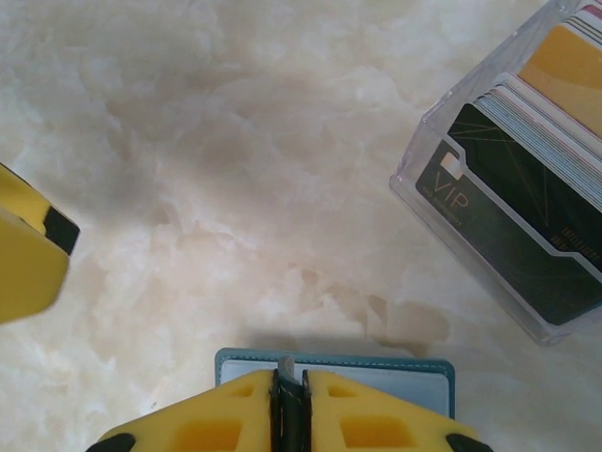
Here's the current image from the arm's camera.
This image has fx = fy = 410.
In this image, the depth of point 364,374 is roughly 16.9cm.
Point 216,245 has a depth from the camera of 22.6cm.
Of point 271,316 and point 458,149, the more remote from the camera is point 271,316.
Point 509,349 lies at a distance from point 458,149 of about 9.2cm.
